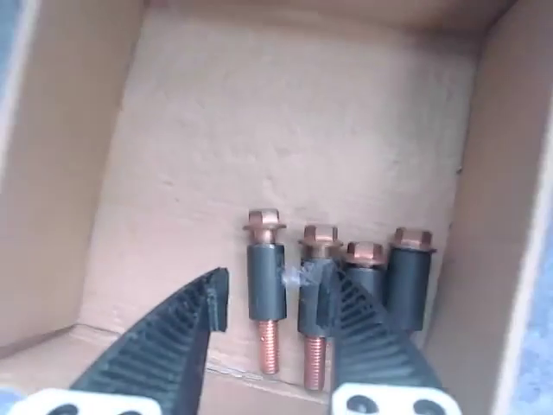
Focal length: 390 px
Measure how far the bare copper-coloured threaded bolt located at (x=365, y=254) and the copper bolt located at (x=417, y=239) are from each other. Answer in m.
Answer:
Approx. 0.024 m
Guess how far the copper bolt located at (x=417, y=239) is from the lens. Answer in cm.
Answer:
Approx. 17.9 cm
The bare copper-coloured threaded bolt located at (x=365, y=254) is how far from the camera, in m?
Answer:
Approx. 0.180 m
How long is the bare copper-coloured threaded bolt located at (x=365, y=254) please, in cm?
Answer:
Approx. 1.8 cm
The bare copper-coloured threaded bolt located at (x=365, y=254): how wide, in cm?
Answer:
Approx. 1.1 cm
